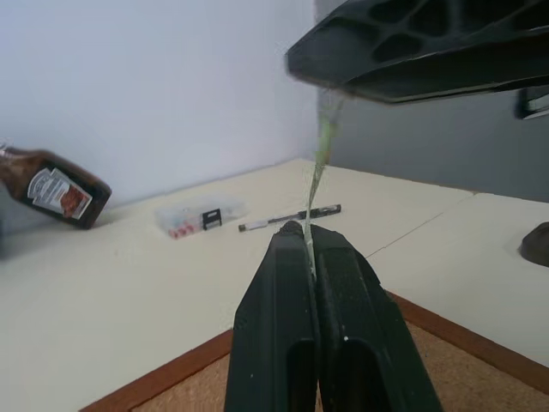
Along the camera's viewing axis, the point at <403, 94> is 7.3 cm out.
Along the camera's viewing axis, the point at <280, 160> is 76.9 cm out.
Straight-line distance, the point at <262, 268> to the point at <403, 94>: 4.9 cm.
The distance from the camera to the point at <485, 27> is 6.3 cm.
